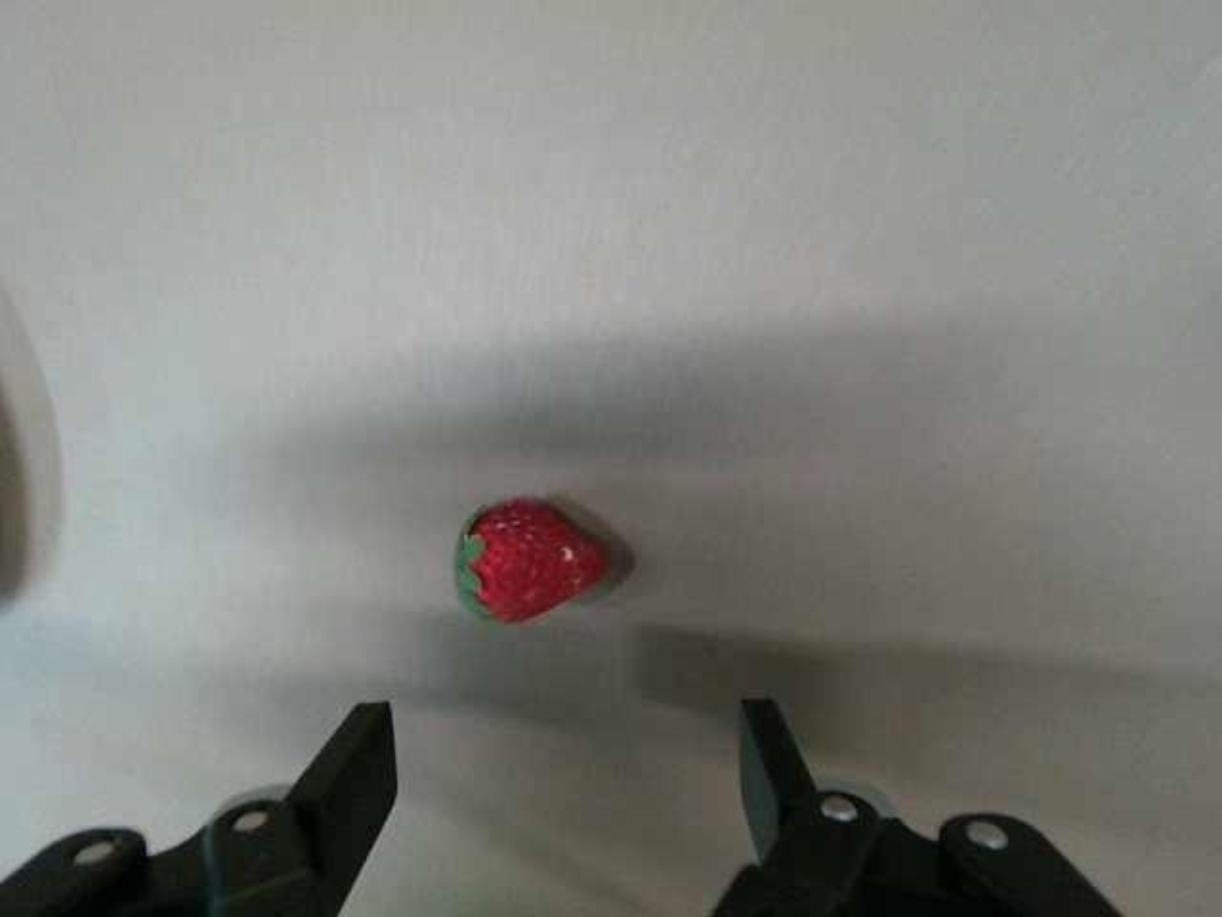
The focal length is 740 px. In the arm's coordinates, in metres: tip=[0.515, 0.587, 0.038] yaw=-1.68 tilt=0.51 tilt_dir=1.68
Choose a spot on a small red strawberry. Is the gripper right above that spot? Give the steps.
Small red strawberry: pixel (524, 562)
Spot straight below the gripper: (647, 653)
Gap right in the image ≈ -0.025 m
Gap up in the image ≈ 0.028 m
Image right, in the arm's axes = (cos(yaw), sin(yaw)) = (cos(-1.68), sin(-1.68)) = (-0.109, -0.994)
Image up, in the arm's axes = (-sin(yaw), cos(yaw)) = (0.994, -0.109)
Move = gap right × image right + gap up × image up = -0.025 × (-0.109, -0.994) + 0.028 × (0.994, -0.109) = (0.031, 0.022) m
New position = tip + move = (0.515, 0.587) + (0.031, 0.022) = (0.546, 0.609) m
Distance to move = √(0.031² + 0.022²) = 0.038 m
Lined up (within 0.02 m)? 0.038 ≥ 0.02, so no
